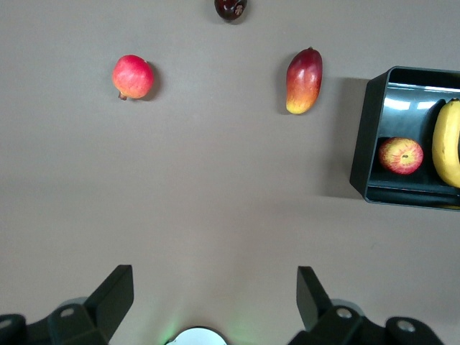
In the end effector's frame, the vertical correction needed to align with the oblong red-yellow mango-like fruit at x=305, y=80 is 8 inches up.
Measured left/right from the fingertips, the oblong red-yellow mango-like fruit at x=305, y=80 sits 6 inches to the right.
